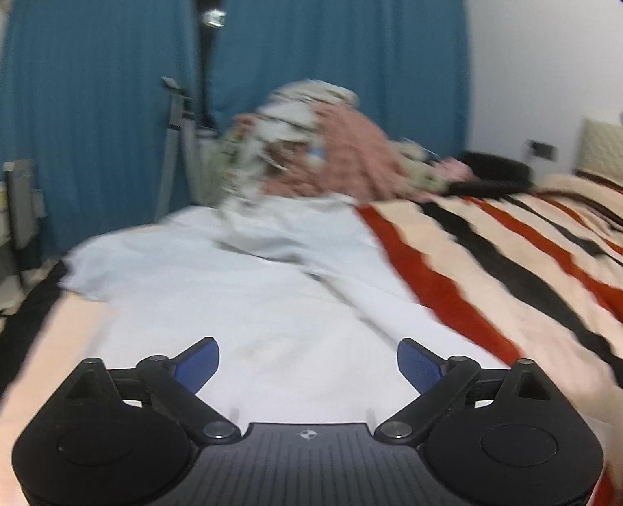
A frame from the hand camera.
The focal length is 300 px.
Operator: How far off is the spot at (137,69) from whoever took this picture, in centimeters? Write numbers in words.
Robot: One hundred twenty centimetres
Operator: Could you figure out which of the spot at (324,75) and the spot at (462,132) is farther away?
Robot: The spot at (462,132)
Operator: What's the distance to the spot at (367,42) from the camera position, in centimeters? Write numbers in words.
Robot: One hundred fifty centimetres
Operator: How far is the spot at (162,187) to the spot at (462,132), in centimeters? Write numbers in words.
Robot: Two hundred one centimetres
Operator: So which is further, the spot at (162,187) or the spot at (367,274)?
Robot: The spot at (162,187)
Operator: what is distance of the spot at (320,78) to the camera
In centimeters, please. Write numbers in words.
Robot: One hundred fifty-three centimetres
